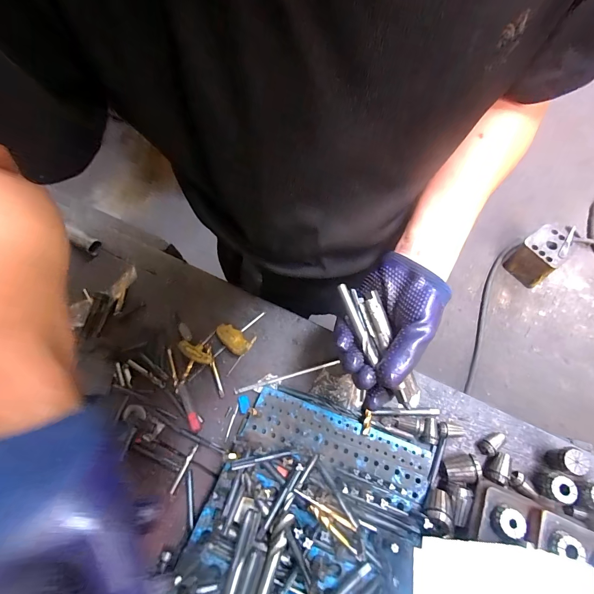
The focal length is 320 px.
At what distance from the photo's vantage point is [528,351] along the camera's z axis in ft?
3.92

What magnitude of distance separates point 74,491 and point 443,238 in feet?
1.15

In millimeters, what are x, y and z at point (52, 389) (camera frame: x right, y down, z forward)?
(-140, 54, 200)

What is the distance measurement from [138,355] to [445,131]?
0.47 metres

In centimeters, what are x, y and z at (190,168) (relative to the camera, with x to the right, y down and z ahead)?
(-9.1, -11.1, 29.6)

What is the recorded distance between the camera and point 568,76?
0.27 m

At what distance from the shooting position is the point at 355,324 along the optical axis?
31.0 cm

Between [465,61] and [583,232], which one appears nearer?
[465,61]

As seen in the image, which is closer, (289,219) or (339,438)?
(289,219)

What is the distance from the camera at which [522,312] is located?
1.27 m

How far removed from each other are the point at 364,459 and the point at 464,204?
1.039ft

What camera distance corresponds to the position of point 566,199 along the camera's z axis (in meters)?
1.53

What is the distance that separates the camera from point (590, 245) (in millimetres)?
1357

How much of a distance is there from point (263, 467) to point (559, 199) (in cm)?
191.6

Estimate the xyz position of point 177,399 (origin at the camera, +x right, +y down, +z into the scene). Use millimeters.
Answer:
(-161, 142, 457)

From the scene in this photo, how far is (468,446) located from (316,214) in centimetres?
35.0

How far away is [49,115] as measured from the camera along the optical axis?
23.3 centimetres

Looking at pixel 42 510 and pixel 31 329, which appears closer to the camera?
pixel 42 510

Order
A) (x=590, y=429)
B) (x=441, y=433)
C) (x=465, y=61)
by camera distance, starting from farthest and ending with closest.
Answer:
(x=590, y=429) > (x=441, y=433) > (x=465, y=61)

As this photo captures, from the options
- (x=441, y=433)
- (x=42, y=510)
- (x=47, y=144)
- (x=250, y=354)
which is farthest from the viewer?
(x=250, y=354)

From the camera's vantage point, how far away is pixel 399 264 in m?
0.32

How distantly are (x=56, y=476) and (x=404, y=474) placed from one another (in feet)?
1.13

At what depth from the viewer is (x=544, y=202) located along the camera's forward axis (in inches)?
60.54
